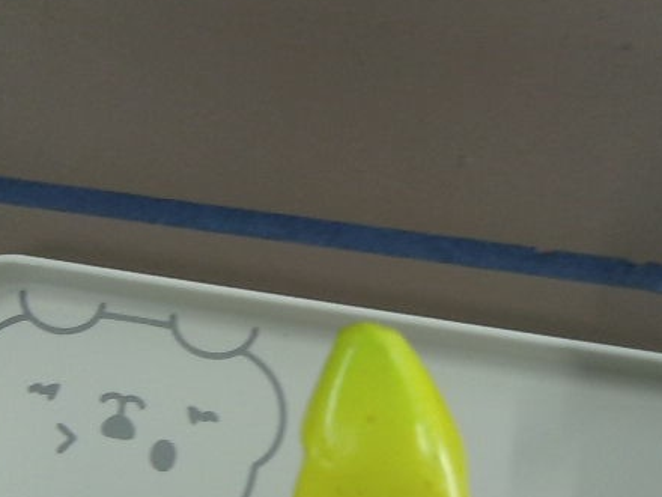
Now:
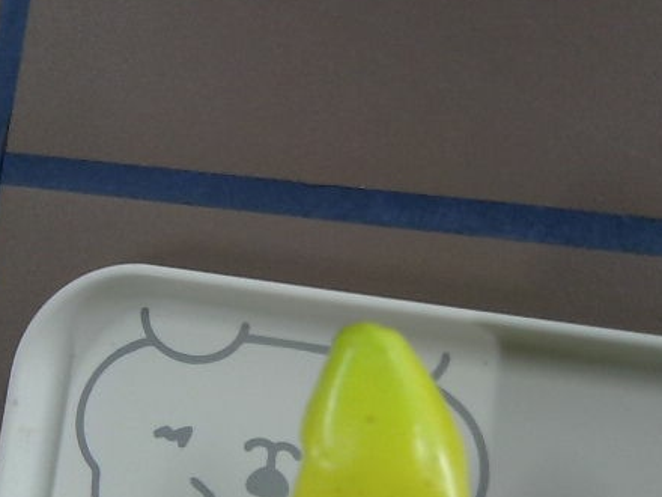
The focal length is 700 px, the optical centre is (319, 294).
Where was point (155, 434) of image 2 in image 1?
[29, 389]
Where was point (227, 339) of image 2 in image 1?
[88, 316]
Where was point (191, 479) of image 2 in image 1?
[58, 425]
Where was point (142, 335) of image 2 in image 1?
[20, 311]
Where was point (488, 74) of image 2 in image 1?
[290, 119]
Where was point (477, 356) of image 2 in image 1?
[276, 327]
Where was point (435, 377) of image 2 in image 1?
[245, 343]
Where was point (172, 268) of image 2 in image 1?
[44, 259]
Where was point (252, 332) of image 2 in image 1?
[107, 310]
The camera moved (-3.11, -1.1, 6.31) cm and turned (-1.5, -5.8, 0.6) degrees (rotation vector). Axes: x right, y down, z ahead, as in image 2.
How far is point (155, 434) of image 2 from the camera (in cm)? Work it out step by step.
Same point in image 1: (29, 389)
Lens distortion: small
Corrected for the turn = (29, 389) rotated by (1.5, 5.8, -0.6) degrees = (111, 370)
Parallax in y = 370 - 434 = -64 px
Pixels from centre = 370 - 294 = 76 px
Depth = (focal length × move down - pixels from centre × move ahead) / parallax = (700 × (-1.1) - 76 × 6.31) / (-64) = (-770 - 479.56) / (-64) = -1249.56 / (-64) = 19.5 cm
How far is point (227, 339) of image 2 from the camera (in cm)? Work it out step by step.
Same point in image 1: (88, 316)
Lens distortion: small
Corrected for the turn = (88, 316) rotated by (1.5, 5.8, -0.6) degrees = (165, 299)
Parallax in x = 165 - 227 = -62 px
Pixels from centre = 165 - 319 = -154 px
Depth = (focal length × move right - pixels from centre × move ahead) / parallax = (700 × (-3.11) - (-154) × 6.31) / (-62) = (-2177 - (-971.74)) / (-62) = -1205.26 / (-62) = 19.4 cm
